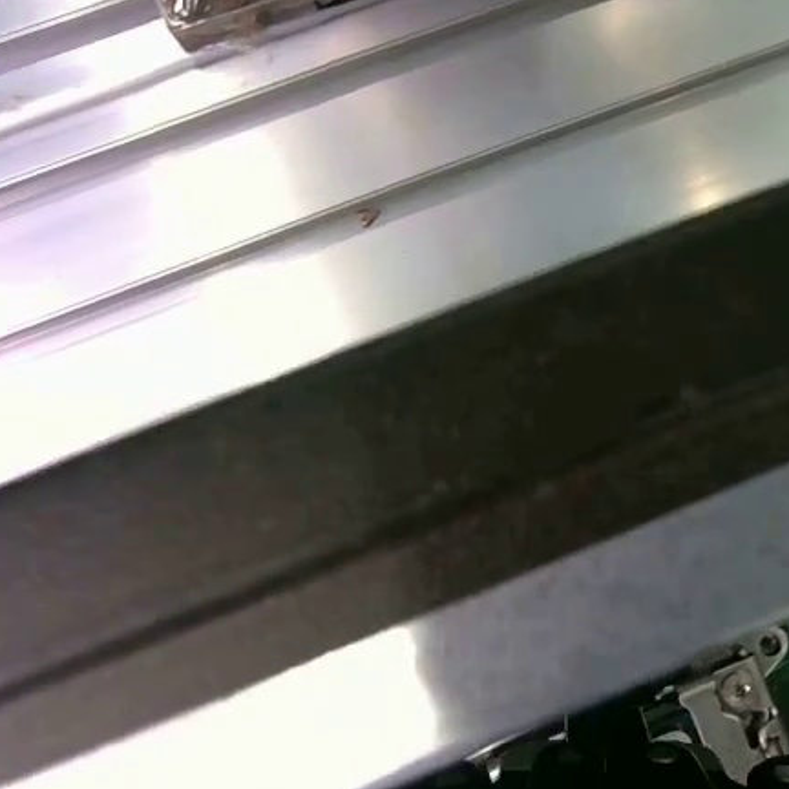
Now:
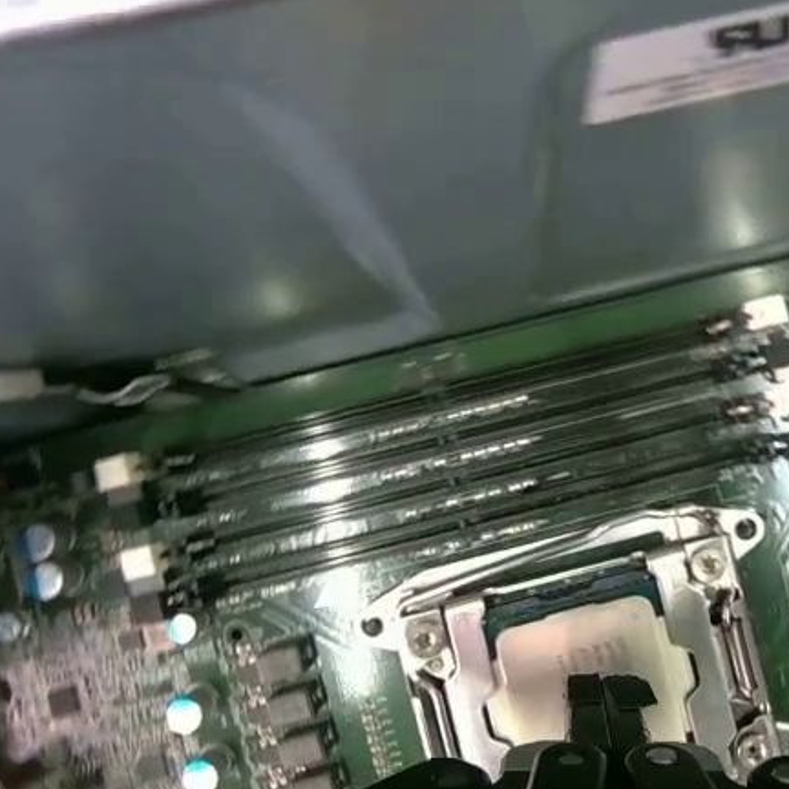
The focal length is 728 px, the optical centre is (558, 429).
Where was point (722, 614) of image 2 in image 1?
[759, 736]
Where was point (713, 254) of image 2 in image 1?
hidden
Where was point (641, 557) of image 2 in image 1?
[673, 692]
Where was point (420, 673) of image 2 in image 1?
out of view
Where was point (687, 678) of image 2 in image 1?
out of view
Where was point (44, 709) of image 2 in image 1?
out of view
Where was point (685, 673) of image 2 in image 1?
out of view
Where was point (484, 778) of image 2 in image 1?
on the gripper
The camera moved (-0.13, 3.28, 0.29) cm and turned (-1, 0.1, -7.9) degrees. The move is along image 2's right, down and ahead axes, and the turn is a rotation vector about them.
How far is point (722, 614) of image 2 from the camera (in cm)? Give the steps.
In image 1: (759, 736)
Lens distortion: small
Corrected for the turn = (759, 736) rotated by (1, -0.1, 7.9) degrees = (713, 745)
Parallax in y = 745 - 614 = 131 px
Pixels from centre = 745 - 429 = 316 px
Depth = (focal length * move down - pixels from centre * move ahead) / parallax = (728 * 3.28 - 316 * 0.29) / 131 = (2387.84 - 91.64) / 131 = 2296.2 / 131 = 17.5 cm
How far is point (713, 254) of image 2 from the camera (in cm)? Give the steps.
In image 1: hidden, so can't triangulate
Depth by eye ~ 16.3 cm
